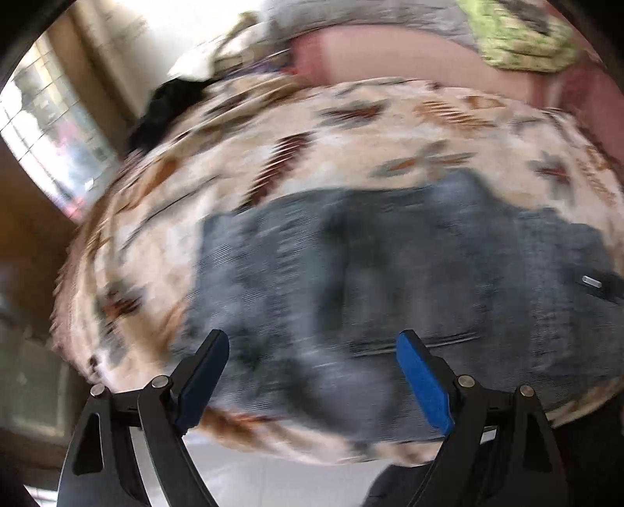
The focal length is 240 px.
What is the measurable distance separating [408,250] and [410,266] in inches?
0.48

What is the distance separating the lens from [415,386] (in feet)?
0.281

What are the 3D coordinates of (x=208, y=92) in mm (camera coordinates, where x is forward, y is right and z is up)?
(537, -317, 539)

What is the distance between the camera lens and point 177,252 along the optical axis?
25.5 centimetres

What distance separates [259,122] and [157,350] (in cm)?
42.3

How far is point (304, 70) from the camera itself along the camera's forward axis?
1.617 feet

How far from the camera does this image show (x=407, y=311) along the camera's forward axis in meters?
0.150

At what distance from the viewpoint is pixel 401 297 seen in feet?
0.498

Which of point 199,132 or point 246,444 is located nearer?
point 246,444

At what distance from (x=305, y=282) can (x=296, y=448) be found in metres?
0.152

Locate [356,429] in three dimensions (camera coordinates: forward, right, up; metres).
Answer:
(0.124, 0.028, -0.101)

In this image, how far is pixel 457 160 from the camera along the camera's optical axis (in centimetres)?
26.2

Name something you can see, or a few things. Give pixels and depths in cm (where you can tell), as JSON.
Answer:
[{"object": "green cloth", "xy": [522, 35]}, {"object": "window", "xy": [46, 129]}, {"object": "pink bolster", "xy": [389, 55]}, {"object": "pants", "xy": [389, 272], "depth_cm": 15.5}, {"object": "leaf-patterned blanket", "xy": [351, 137], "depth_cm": 31.7}]

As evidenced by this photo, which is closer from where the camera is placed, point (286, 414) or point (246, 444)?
point (286, 414)

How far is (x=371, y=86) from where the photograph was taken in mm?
435

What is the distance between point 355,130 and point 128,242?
40.0 centimetres

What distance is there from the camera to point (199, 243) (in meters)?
0.211

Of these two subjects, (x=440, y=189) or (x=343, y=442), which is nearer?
(x=343, y=442)
